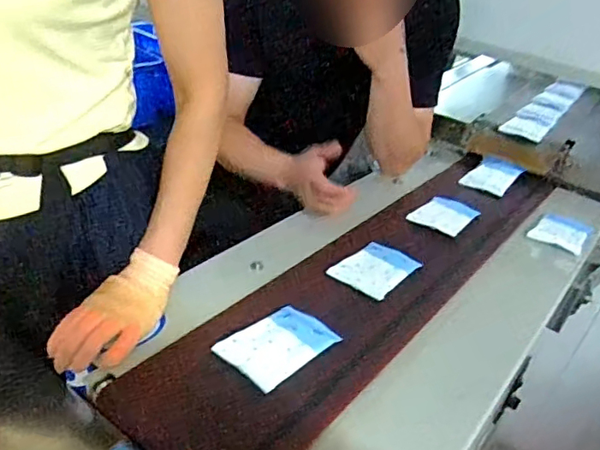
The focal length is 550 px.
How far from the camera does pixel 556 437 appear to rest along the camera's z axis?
1528 millimetres

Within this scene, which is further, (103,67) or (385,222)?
(385,222)

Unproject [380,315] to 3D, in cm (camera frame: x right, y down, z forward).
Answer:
(10.8, 12.4, 74.4)

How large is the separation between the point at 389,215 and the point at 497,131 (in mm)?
438

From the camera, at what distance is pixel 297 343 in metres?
0.631

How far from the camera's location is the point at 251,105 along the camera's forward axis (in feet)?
3.477

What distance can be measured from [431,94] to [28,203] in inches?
29.76

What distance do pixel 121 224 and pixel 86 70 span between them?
174 mm

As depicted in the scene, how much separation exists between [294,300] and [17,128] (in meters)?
0.375

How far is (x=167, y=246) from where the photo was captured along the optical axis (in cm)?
68.3

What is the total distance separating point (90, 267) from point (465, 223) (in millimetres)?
625

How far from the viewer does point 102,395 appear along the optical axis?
542mm

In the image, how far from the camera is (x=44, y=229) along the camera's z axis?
2.014 ft

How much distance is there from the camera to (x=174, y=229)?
0.685m

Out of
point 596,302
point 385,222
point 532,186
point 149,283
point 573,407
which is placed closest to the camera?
point 149,283

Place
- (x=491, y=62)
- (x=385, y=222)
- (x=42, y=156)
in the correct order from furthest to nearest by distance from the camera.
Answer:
(x=491, y=62), (x=385, y=222), (x=42, y=156)

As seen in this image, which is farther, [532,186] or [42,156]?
[532,186]

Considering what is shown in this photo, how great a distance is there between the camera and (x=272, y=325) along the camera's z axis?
65.2 centimetres

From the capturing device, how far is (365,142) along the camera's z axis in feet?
3.381

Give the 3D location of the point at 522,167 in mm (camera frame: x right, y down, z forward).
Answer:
(447, -112, 1149)

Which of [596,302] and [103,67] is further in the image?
[596,302]

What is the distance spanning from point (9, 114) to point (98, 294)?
8.42 inches

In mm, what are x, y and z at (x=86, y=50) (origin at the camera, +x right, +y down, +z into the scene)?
(-221, -179, 588)
